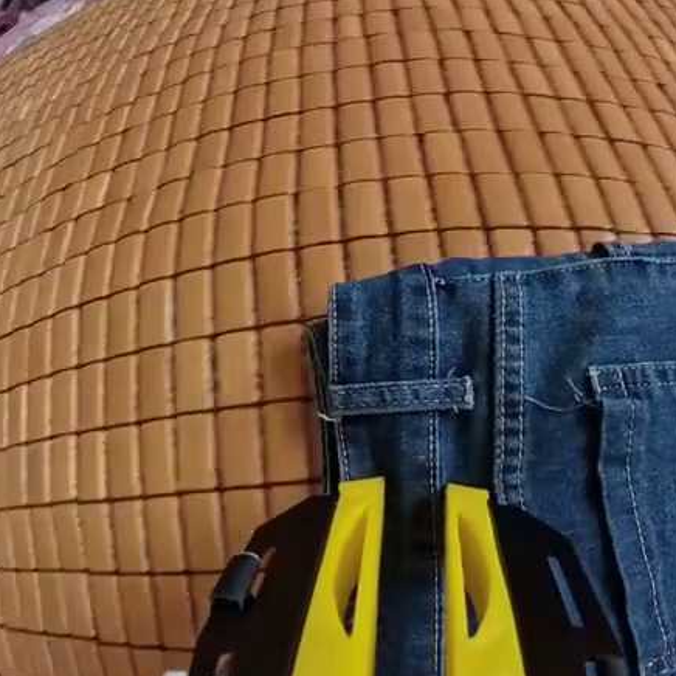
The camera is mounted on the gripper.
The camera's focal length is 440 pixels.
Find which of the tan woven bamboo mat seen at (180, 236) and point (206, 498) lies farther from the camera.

the tan woven bamboo mat seen at (180, 236)

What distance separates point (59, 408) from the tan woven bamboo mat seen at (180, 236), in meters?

0.14 m

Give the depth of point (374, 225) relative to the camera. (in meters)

0.26 m

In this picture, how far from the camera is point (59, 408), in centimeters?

27 cm

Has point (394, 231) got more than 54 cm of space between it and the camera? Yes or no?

no

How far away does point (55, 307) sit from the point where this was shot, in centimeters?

30 cm

